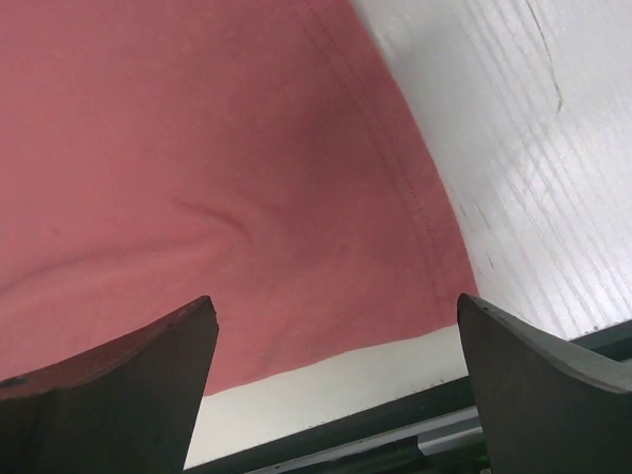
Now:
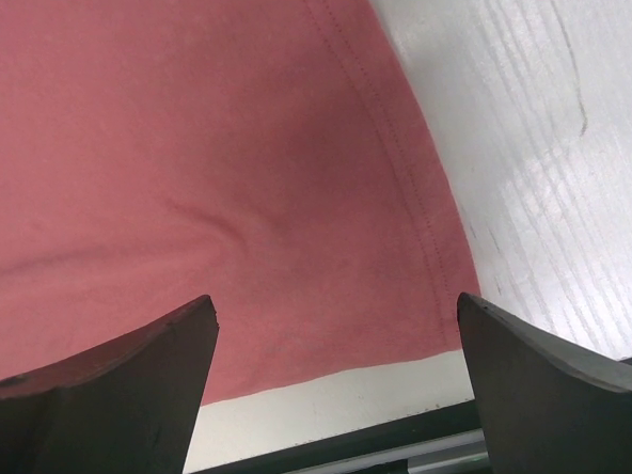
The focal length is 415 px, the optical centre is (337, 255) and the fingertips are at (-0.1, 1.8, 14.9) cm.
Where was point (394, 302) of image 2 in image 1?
[392, 282]
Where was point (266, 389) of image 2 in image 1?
[276, 373]
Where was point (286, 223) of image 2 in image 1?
[287, 213]
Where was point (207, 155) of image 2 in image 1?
[209, 154]
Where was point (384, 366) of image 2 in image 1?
[387, 345]
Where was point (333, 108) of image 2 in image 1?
[323, 103]
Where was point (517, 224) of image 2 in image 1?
[503, 200]
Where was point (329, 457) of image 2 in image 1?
[342, 439]
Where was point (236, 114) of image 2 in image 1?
[234, 114]
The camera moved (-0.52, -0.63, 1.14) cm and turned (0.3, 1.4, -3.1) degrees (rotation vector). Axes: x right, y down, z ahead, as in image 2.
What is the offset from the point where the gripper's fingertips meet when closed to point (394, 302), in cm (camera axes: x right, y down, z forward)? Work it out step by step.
Same point in image 1: (392, 282)
Lens distortion: small
With the camera's turn undone = (392, 282) rotated by (-0.3, -1.4, 3.1) degrees = (380, 287)
Shift in y = 287 - 302 = -15 px
Pixels from centre = 287 - 255 = 32 px
Depth = (focal length × move down - pixels from centre × move ahead) / shift = (415 × (-0.63) - 32 × 1.14) / (-15) = (-261.45 - 36.48) / (-15) = -297.93 / (-15) = 19.9 cm
Right of the camera = (x - centre x) × depth / focal length = (394 - 337) × 19.9 / 415 = 2.7 cm
Down from the camera = (y - centre y) × depth / focal length = (302 - 255) × 19.9 / 415 = 2.3 cm
Offset = (right, down, depth) - fingertips = (2.7, 2.3, 19.9) - (-0.1, 1.8, 14.9) = (2.8, 0.5, 5.0) cm
Between the fingers? no
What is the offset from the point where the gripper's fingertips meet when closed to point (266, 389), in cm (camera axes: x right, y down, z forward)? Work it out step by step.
Same point in image 1: (276, 373)
Lens distortion: small
With the camera's turn undone = (276, 373) rotated by (-0.3, -1.4, 3.1) degrees = (259, 372)
Shift in y = 372 - 389 = -17 px
Pixels from centre = 372 - 255 = 117 px
Depth = (focal length × move down - pixels from centre × move ahead) / shift = (415 × (-0.63) - 117 × 1.14) / (-17) = (-261.45 - 133.38) / (-17) = -394.83 / (-17) = 23.2 cm
Right of the camera = (x - centre x) × depth / focal length = (266 - 337) × 23.2 / 415 = -4.0 cm
Down from the camera = (y - centre y) × depth / focal length = (389 - 255) × 23.2 / 415 = 7.5 cm
Offset = (right, down, depth) - fingertips = (-4.0, 7.5, 23.2) - (-0.1, 1.8, 14.9) = (-3.9, 5.7, 8.3) cm
Between the fingers? no
